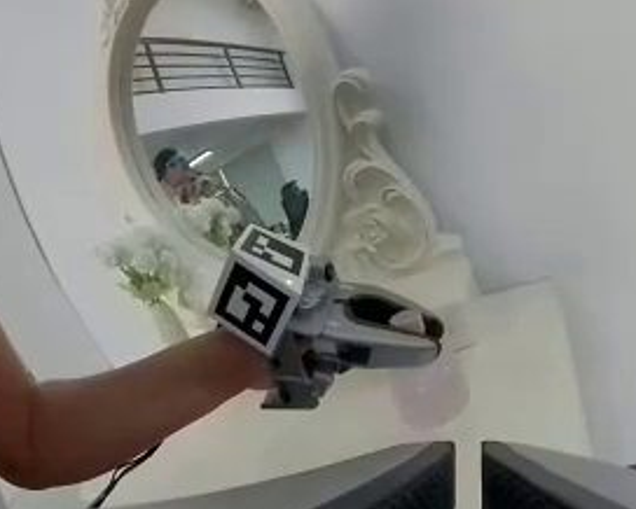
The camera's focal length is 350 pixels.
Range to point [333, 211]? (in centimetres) Roughly 63.6 centimetres.
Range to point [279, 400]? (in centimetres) Roughly 35.5 centimetres.
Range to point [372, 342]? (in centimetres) Roughly 29.7 centimetres.
